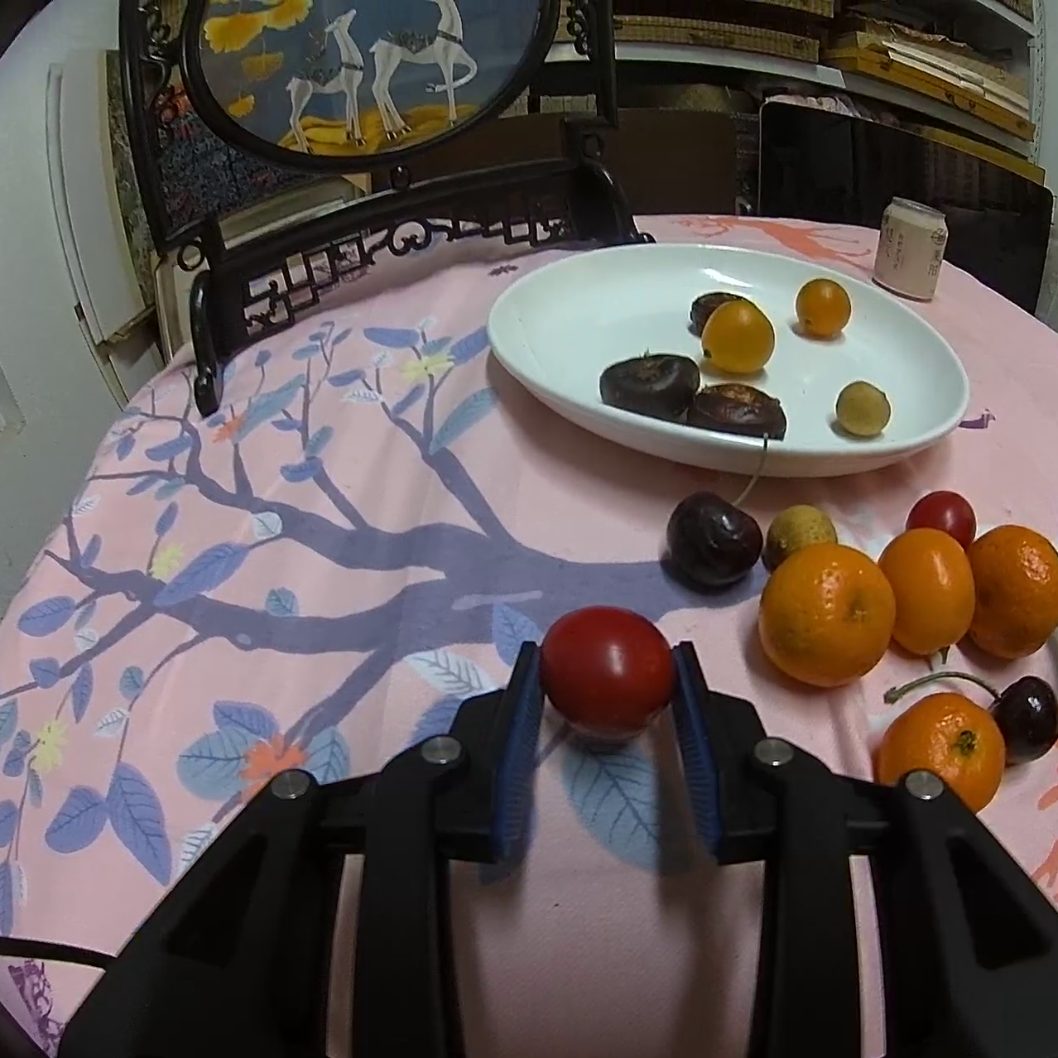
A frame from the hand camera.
If a sonar at the camera pinged, whose echo would come back last, the red tomato at (606, 663) or the dark plum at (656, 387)? Format: JSON
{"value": "the dark plum"}

If the camera may only move in a straight line, which of the red tomato at (606, 663) or the dark plum is the longer trip to bump? Format: JSON
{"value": "the dark plum"}

